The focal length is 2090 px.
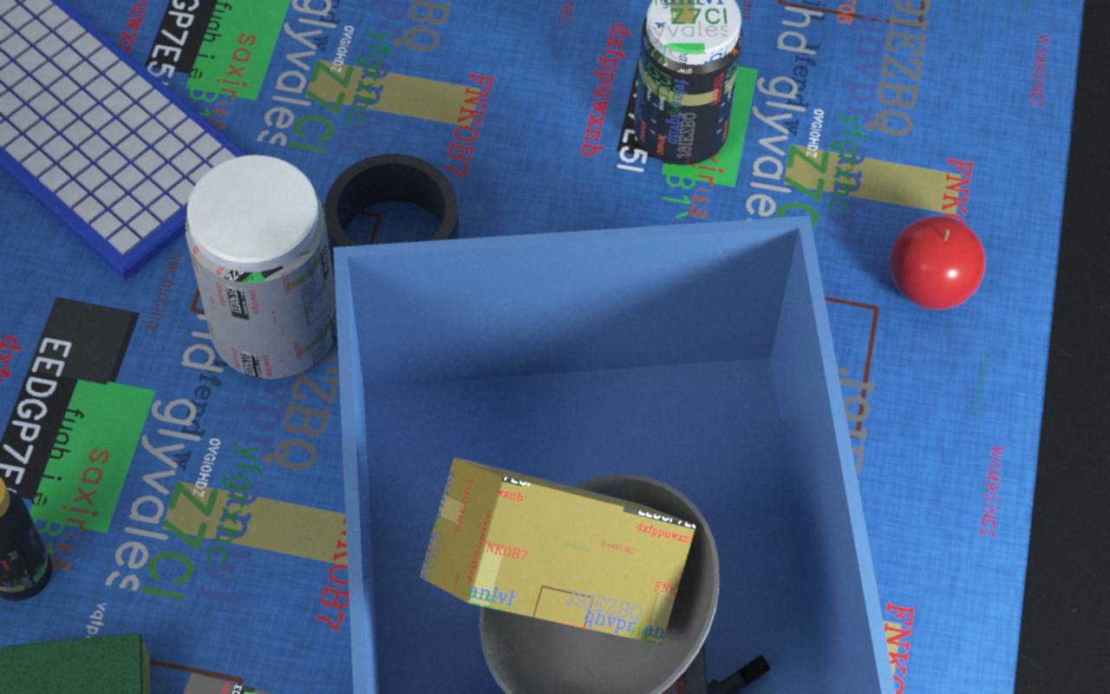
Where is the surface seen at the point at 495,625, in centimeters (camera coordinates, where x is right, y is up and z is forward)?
(-3.6, -16.8, 126.2)

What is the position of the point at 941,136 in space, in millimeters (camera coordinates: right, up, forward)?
(288, 157, 1560)

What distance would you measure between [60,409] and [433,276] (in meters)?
0.296

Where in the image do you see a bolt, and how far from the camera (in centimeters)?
(740,677), 132.5 centimeters

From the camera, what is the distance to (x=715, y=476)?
1412mm

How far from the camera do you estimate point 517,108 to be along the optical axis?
1.565m

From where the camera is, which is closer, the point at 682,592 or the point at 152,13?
the point at 682,592

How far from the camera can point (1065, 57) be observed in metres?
1.598

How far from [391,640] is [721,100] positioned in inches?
17.58

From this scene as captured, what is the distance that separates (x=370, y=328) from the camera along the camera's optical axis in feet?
4.508

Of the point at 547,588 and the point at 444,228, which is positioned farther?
the point at 444,228

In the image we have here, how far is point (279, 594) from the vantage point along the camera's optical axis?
1367mm

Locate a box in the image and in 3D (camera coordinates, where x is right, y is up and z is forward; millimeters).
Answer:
(556, 552), at (1, -115, 1169)

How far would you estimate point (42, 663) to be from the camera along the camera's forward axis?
1.300 m

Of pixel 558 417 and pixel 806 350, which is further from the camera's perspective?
pixel 558 417

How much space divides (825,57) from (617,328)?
1.074 feet

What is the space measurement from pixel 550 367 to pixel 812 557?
22.9 centimetres

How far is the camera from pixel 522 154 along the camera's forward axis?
1544 mm

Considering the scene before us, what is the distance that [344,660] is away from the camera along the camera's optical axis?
1345 mm
